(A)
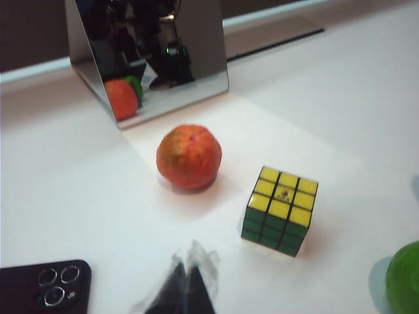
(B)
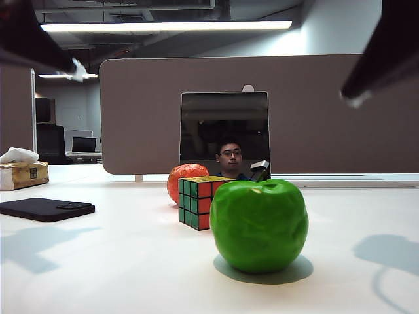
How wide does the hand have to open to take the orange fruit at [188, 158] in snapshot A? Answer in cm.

7.1 cm.

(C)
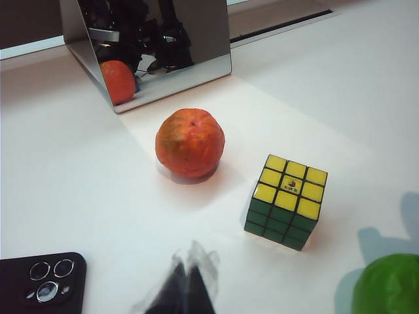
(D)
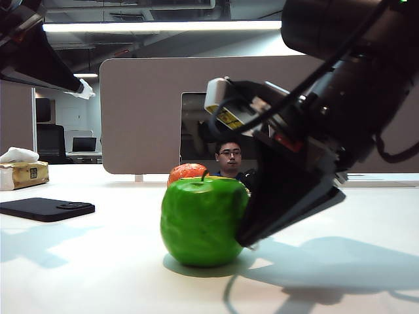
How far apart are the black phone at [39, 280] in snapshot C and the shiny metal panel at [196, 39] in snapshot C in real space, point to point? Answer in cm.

34.0 cm.

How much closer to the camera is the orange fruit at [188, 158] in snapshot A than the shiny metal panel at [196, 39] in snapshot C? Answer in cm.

11.0 cm.

